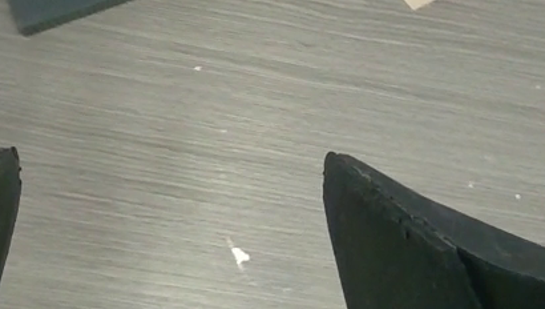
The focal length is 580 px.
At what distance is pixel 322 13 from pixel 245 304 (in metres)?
0.20

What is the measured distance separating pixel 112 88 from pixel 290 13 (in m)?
0.13

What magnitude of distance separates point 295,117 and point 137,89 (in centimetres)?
10.9

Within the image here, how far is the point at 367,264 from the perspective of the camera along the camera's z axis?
0.397ft

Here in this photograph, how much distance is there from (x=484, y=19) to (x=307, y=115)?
0.475 feet

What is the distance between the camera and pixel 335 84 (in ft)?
1.32

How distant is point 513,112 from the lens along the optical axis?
42.9 cm

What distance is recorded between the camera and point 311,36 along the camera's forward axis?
0.40m

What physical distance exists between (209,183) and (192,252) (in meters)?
0.05

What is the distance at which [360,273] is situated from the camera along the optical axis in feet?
0.41

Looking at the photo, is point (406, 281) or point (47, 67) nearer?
point (406, 281)

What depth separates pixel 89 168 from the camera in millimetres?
369

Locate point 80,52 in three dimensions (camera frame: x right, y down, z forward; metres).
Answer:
(-0.128, -0.067, 0.365)

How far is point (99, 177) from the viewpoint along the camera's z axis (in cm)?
37.0

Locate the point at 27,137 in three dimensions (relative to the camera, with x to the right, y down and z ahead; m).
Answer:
(-0.161, -0.010, 0.359)

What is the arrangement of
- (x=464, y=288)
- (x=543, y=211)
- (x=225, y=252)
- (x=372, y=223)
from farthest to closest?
(x=543, y=211) > (x=225, y=252) > (x=372, y=223) > (x=464, y=288)

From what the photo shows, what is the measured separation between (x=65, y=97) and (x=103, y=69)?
0.101ft

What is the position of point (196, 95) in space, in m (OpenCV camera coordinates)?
(-0.052, -0.040, 0.382)

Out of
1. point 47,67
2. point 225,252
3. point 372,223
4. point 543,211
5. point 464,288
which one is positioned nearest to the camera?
point 464,288

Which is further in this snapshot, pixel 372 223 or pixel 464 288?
pixel 372 223

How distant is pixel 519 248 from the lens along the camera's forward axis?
9.1cm

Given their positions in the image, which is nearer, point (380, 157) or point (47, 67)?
point (47, 67)

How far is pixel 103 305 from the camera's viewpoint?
373mm
